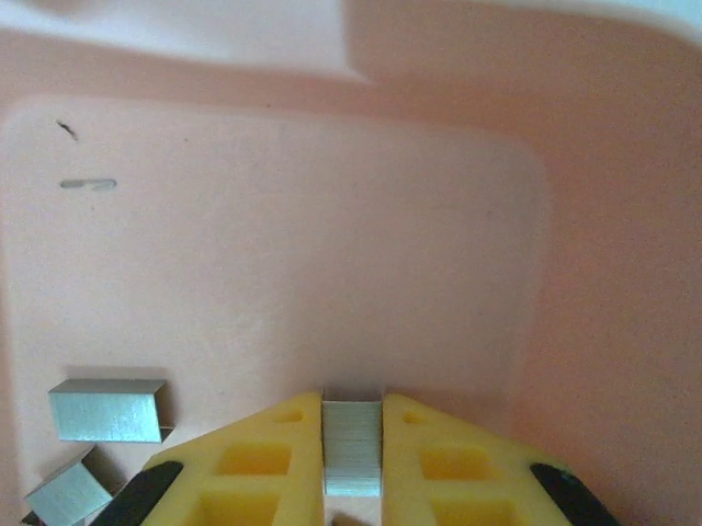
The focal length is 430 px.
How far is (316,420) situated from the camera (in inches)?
3.08

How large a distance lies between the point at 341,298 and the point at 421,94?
1.70 inches

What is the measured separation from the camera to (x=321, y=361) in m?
0.10

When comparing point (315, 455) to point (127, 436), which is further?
point (127, 436)

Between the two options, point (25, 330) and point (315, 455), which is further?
point (25, 330)

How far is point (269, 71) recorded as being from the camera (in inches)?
3.24

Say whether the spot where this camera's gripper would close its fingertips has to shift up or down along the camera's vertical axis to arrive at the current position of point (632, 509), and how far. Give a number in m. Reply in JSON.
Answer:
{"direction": "down", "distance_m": 0.022}

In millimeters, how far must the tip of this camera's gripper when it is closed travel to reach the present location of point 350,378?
8

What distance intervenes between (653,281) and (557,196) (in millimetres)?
26

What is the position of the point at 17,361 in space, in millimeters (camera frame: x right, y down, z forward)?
(-80, 24, 102)

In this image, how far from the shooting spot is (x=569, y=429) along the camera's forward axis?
0.306 ft

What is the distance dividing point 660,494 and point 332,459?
73 mm

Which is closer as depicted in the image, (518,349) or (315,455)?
(315,455)

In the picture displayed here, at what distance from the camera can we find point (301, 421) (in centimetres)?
7.8

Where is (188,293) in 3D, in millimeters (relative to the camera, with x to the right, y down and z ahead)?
(-35, 7, 94)

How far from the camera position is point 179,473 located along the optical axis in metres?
0.06

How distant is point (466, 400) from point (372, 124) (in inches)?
2.43

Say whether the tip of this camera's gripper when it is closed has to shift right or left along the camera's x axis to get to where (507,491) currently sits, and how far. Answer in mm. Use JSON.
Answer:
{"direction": "right", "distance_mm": 20}

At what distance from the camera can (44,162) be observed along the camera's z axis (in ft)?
0.30

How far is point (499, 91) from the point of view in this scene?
8.0 cm

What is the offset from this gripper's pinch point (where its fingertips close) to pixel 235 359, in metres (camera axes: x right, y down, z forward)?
(-0.027, -0.012, 0.003)

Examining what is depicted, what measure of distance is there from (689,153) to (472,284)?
4.6 centimetres

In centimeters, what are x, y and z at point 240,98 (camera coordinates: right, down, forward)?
(-2.1, -3.2, 8.4)

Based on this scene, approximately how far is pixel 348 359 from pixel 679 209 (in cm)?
7.2

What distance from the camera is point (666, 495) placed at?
9.4cm
